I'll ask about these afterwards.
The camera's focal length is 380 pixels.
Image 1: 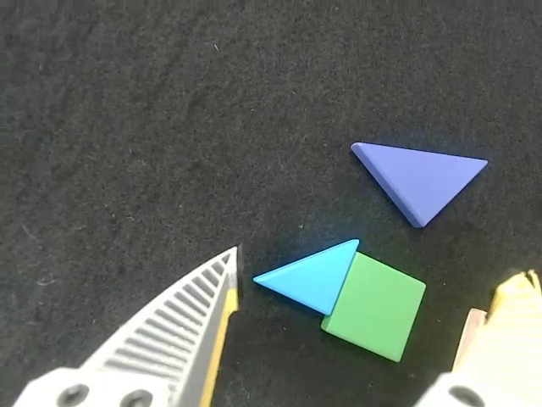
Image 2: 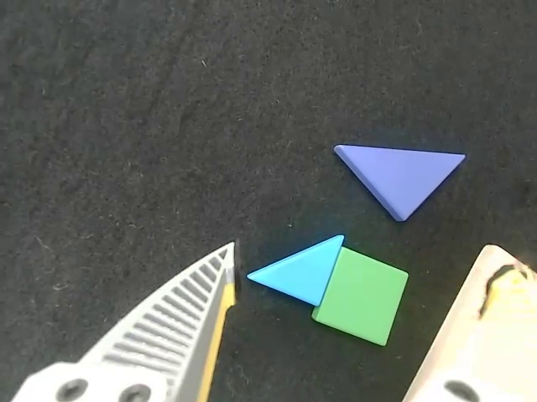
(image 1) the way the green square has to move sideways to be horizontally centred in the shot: left.
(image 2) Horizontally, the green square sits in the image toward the right.
